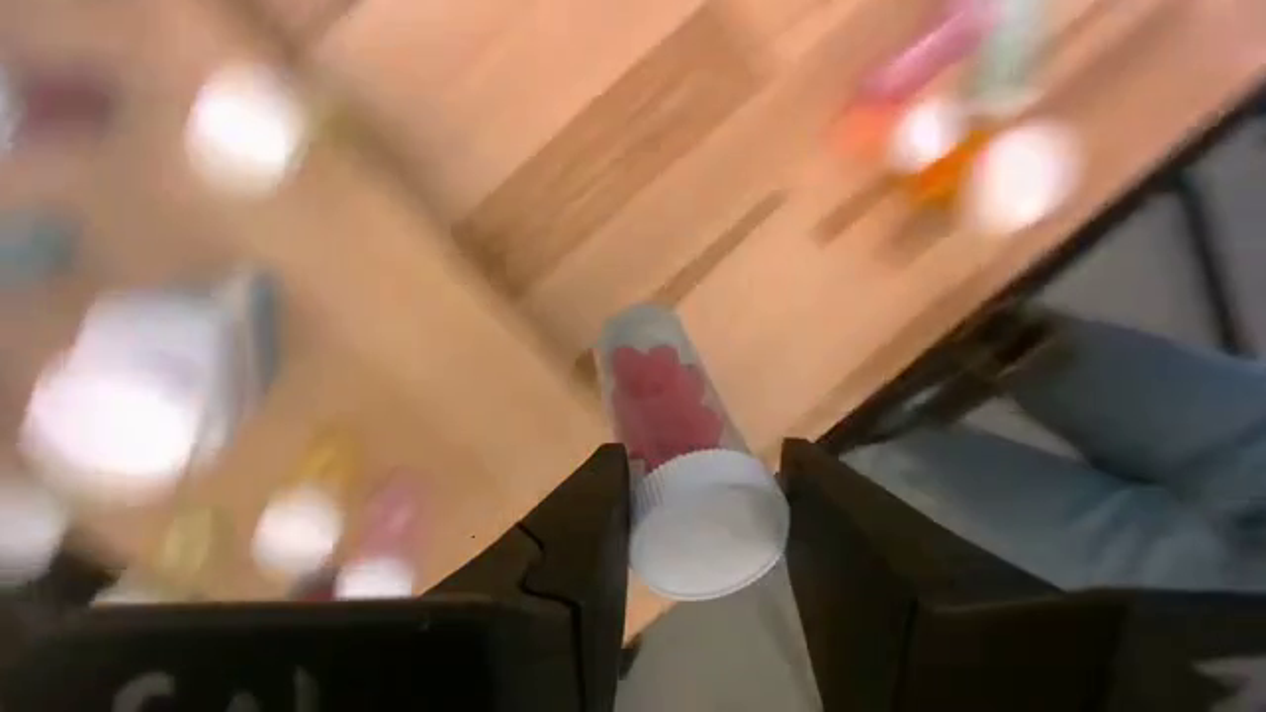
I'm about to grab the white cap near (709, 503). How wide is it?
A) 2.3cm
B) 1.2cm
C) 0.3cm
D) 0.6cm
A

